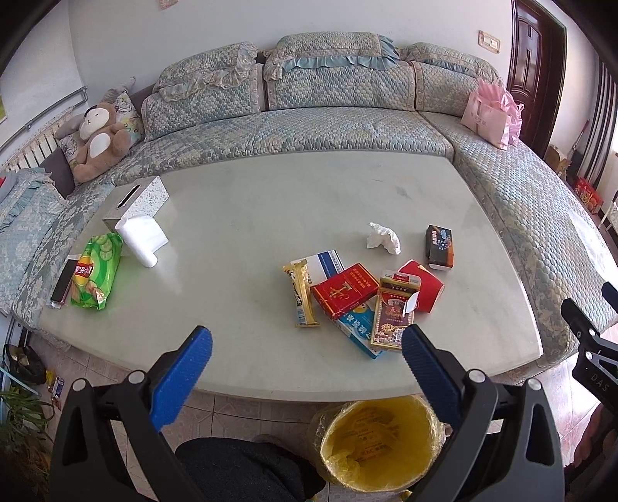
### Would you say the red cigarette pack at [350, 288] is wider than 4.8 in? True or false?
false

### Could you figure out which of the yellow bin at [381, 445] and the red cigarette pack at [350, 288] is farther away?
the yellow bin

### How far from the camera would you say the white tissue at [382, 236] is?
16.5 in

